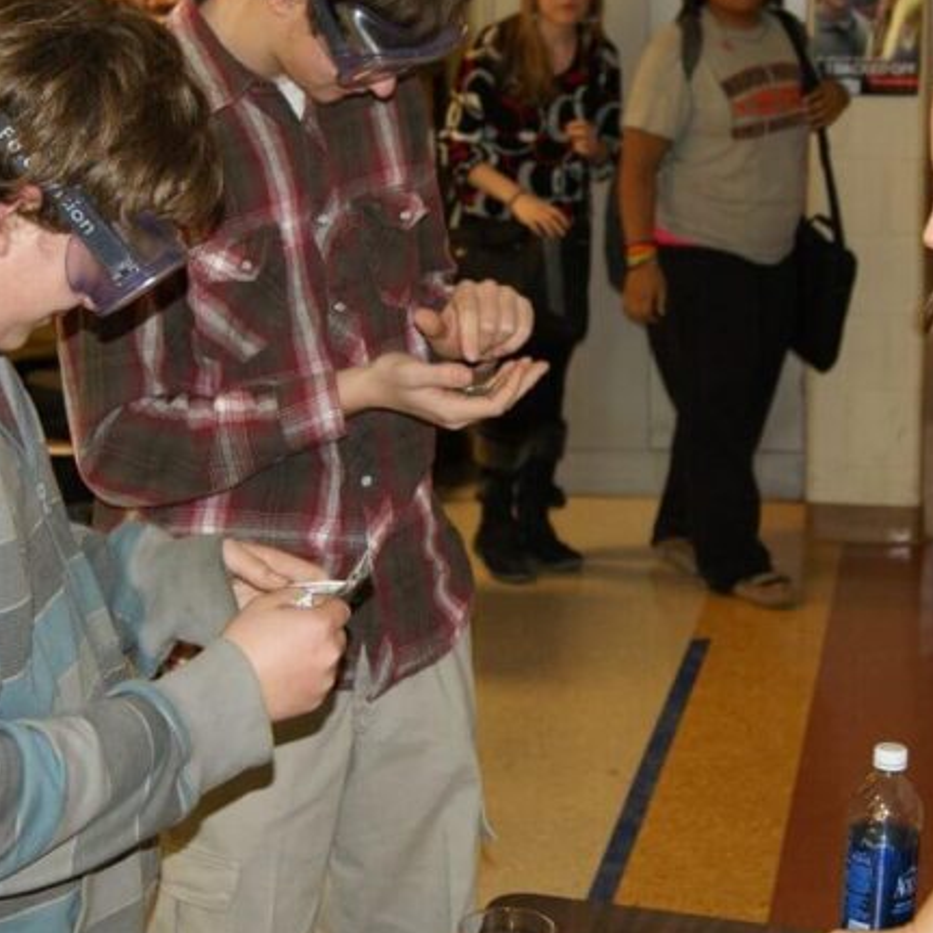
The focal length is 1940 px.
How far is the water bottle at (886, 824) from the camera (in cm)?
170.9
